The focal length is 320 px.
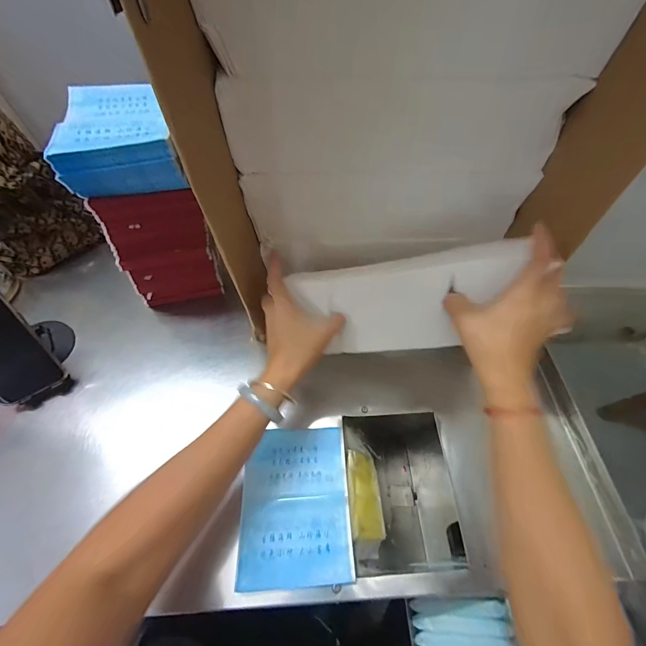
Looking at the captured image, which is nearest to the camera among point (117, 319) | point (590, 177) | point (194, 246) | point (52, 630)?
point (52, 630)

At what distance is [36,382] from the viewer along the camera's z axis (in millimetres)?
435

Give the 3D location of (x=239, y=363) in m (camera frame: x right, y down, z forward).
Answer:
(-0.123, 0.062, 0.480)

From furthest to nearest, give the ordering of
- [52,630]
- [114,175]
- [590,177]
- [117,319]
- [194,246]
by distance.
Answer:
1. [117,319]
2. [194,246]
3. [114,175]
4. [590,177]
5. [52,630]

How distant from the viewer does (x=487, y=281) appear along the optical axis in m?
0.326

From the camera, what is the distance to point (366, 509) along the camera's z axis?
1.306 feet

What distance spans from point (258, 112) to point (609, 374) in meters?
1.643

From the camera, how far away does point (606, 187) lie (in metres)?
0.289

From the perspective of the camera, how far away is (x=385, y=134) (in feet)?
1.238

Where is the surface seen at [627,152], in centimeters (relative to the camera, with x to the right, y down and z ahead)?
(26.4, -14.6, 27.3)

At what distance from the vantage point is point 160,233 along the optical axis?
44.6 cm

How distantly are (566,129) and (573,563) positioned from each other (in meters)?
0.411

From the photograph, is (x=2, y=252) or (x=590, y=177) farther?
(x=2, y=252)

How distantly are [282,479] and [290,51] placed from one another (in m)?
0.457

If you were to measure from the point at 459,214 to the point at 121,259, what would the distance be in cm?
45.9

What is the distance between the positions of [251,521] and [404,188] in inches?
17.21

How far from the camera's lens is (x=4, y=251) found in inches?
22.23

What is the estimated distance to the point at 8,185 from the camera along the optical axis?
477 mm

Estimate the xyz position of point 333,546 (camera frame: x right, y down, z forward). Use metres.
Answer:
(0.013, 0.249, 0.350)

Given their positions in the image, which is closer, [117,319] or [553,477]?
[553,477]

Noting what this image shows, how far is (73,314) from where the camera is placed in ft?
1.761

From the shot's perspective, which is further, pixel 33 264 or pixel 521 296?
pixel 33 264

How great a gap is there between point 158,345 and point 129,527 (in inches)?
11.65
